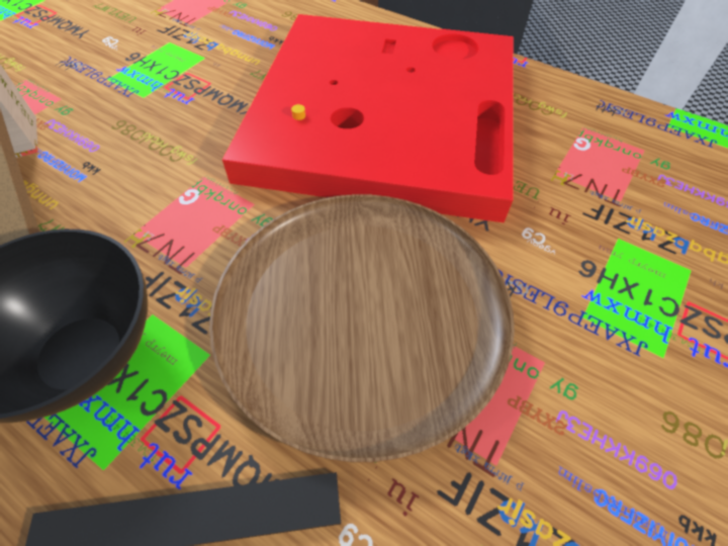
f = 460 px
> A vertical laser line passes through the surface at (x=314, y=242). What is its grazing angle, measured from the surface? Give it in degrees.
90
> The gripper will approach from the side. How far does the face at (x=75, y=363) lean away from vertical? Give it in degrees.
90
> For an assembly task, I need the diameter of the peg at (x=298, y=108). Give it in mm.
10
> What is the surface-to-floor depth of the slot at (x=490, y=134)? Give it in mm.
17
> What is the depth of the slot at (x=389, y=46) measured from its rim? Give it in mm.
4
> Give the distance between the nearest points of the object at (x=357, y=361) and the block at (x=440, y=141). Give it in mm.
5
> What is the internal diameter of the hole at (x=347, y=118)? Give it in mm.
27
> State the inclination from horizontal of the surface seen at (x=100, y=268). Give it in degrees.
58
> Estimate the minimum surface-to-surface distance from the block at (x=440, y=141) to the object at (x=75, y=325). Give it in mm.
105
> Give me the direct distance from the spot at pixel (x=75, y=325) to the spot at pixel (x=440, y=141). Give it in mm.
276
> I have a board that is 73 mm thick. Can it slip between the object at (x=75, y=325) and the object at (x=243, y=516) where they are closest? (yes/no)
no
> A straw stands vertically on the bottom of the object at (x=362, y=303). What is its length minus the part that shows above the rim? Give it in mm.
12
